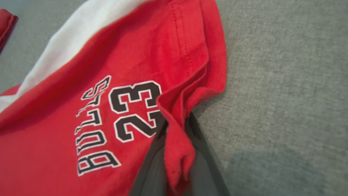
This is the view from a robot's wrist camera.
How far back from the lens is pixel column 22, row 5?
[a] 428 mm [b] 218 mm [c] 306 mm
c
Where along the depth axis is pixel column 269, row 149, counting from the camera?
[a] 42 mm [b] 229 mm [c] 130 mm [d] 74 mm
d
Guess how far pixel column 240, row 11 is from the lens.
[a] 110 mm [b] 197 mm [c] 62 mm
a
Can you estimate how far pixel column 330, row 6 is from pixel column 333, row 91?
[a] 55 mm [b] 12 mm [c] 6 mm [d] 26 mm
a
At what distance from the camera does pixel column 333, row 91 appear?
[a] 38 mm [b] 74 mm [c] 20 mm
b
